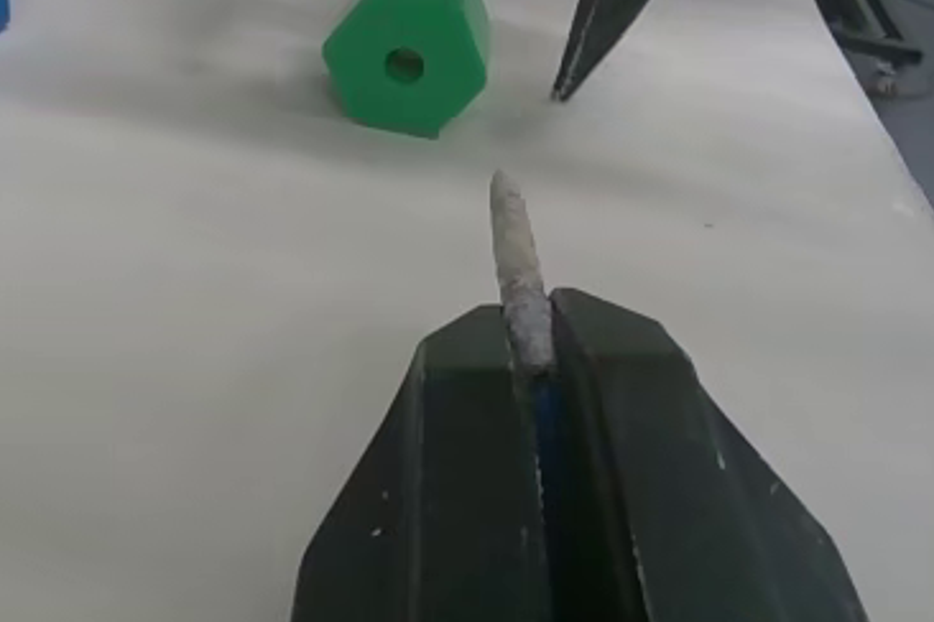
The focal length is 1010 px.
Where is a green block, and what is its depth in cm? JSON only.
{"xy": [407, 59], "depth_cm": 20.0}
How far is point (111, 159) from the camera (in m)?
0.179
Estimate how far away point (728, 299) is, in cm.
17.5
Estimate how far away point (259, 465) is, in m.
0.126
